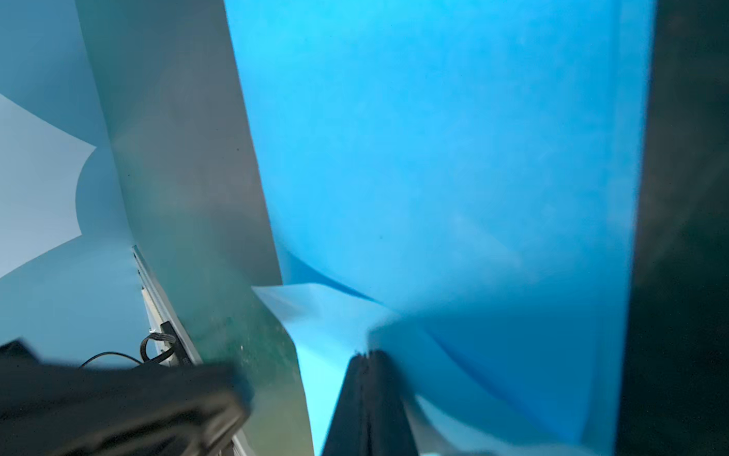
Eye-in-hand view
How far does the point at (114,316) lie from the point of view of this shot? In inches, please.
Estimated at 23.5 in.
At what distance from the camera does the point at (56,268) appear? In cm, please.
Its depth is about 52.3 cm.
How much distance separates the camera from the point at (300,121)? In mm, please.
Roughly 90 mm from the viewpoint.
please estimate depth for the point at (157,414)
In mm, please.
Around 84 mm.
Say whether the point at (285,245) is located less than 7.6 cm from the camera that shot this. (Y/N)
N
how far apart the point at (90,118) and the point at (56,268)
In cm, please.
It's about 21.7 cm.
